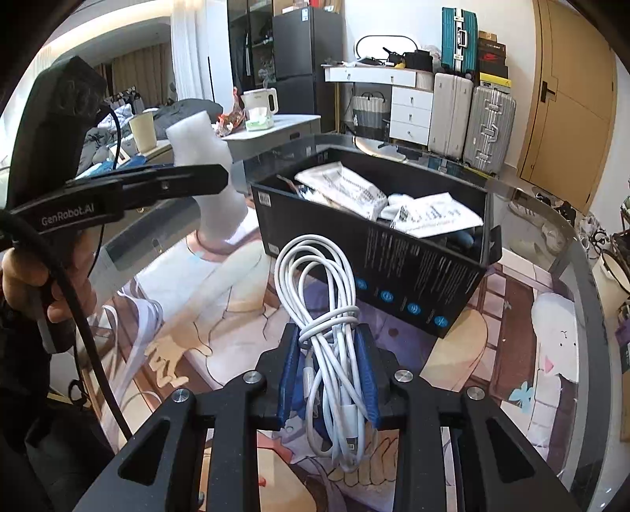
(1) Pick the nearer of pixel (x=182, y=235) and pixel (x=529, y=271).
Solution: pixel (x=529, y=271)
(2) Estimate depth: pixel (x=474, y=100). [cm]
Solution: 117.5
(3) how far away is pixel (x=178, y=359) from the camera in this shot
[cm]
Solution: 15.0
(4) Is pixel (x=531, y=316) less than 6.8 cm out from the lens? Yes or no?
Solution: no
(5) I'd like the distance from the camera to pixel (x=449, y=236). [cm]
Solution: 17.7
